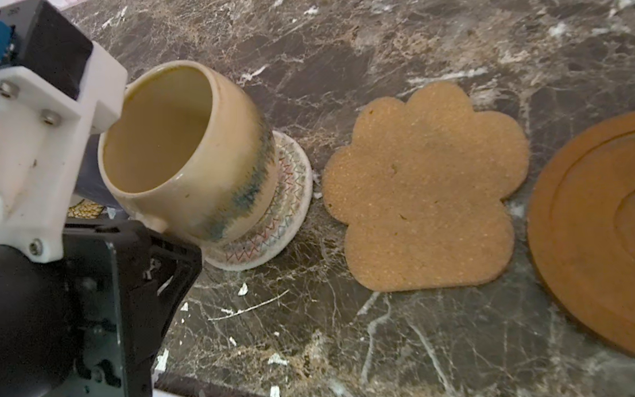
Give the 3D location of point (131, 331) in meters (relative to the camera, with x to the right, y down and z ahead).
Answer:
(-0.067, 0.045, 0.130)

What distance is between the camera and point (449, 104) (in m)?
0.246

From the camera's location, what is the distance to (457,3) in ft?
0.913

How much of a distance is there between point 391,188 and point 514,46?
0.109 meters

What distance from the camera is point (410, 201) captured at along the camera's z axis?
235 mm

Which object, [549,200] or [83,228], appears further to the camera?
[549,200]

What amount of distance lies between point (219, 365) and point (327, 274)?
0.094m

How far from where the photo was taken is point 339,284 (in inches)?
9.46

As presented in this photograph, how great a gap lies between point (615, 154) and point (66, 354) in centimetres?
25.3

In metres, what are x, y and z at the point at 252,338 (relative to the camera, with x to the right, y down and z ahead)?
(-0.044, 0.087, 0.250)

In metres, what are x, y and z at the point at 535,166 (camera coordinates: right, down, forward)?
(0.115, -0.015, 0.222)

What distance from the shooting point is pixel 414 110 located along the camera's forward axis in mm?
254

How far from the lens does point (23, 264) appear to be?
12.6 centimetres

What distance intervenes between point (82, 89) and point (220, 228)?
98 mm

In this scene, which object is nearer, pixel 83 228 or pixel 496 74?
pixel 83 228

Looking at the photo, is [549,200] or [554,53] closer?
[549,200]

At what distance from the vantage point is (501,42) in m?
0.256

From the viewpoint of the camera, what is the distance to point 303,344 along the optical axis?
0.773ft

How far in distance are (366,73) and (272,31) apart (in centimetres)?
10.8

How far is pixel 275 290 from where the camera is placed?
0.839ft

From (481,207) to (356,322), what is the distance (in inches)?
3.59

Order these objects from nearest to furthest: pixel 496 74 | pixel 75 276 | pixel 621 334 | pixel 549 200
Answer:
pixel 75 276 → pixel 621 334 → pixel 549 200 → pixel 496 74

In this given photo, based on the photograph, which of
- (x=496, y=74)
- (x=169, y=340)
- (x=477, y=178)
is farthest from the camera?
(x=169, y=340)
